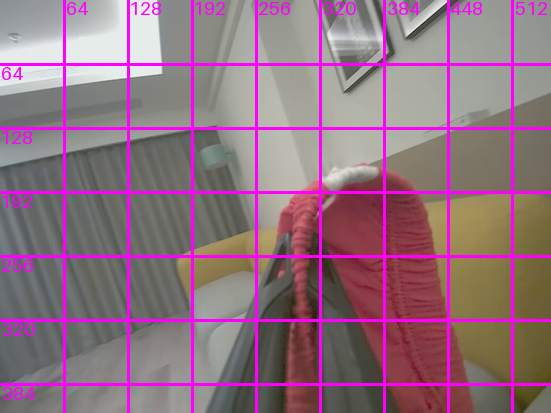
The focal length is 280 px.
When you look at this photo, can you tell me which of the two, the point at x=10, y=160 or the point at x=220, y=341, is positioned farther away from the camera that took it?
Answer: The point at x=10, y=160.
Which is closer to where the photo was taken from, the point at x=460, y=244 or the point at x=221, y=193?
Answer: The point at x=460, y=244.
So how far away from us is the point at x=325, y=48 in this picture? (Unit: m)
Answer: 1.78 m.
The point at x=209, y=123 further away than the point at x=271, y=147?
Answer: Yes.
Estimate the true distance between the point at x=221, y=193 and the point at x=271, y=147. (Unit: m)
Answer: 1.59 m.
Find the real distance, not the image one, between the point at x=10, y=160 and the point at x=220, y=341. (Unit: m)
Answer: 3.22 m.
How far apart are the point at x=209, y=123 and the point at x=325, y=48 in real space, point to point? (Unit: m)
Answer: 2.26 m.
